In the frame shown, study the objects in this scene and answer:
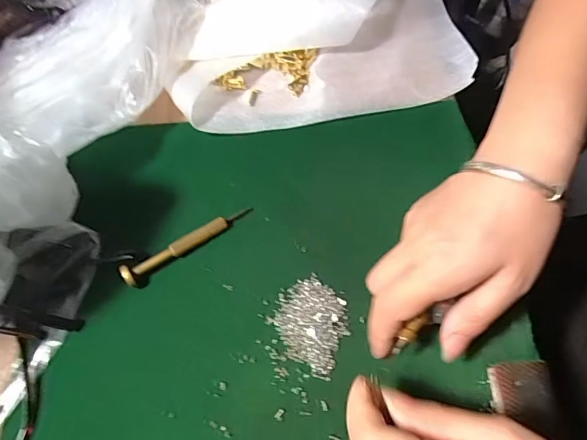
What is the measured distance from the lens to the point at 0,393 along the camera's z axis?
0.262 meters

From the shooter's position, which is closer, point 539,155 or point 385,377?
point 539,155

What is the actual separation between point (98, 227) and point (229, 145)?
4.41 inches

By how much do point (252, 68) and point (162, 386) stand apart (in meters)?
0.258

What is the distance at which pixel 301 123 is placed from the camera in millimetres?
340

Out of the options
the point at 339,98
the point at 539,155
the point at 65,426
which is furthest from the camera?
the point at 339,98

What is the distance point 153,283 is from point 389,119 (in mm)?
211

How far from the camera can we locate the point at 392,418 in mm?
195

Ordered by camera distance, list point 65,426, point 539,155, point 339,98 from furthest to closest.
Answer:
point 339,98
point 65,426
point 539,155

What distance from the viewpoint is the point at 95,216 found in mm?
312

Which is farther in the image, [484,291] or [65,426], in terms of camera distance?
[65,426]

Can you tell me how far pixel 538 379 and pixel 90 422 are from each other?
25.8 cm

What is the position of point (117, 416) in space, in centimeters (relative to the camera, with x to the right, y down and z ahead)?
(-10.3, 11.5, 25.5)

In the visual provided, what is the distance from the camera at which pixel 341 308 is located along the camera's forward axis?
0.897 ft

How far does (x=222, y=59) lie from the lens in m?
0.367

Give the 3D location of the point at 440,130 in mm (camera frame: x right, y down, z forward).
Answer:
(112, -69, 332)

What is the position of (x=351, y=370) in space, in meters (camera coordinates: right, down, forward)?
(0.035, 0.089, 0.258)

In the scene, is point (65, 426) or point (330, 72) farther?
point (330, 72)

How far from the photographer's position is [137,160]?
1.097ft

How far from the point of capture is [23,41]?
1.191ft

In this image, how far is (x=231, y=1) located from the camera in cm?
37.9

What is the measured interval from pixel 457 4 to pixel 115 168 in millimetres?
1243

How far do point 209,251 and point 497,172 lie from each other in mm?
183
